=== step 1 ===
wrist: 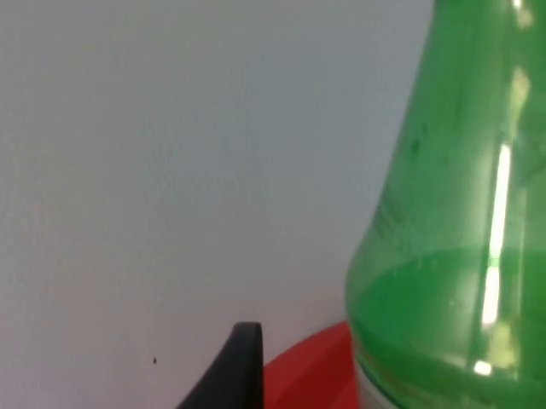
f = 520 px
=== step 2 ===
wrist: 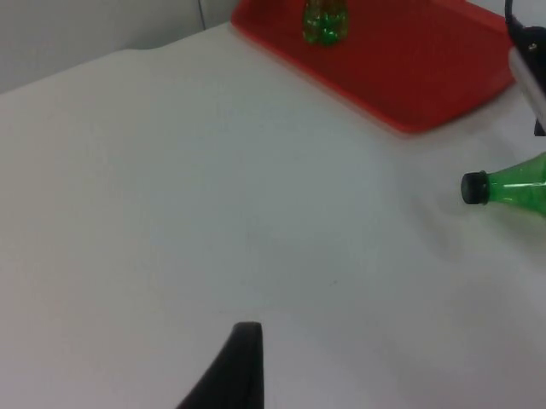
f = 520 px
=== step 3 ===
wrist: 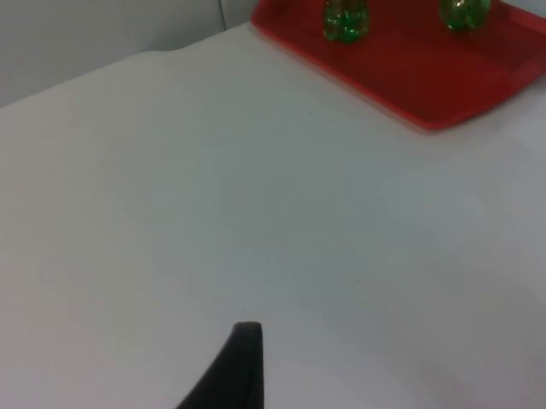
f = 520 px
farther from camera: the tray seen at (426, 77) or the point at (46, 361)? the tray seen at (426, 77)
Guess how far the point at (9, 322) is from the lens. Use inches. approximately 18.4 inches
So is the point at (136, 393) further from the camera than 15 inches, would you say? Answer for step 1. no
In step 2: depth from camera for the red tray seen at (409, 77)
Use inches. approximately 25.1 inches
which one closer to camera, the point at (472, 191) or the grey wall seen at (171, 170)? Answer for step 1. the grey wall seen at (171, 170)
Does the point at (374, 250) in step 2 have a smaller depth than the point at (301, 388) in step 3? no
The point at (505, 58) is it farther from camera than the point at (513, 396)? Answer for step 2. yes
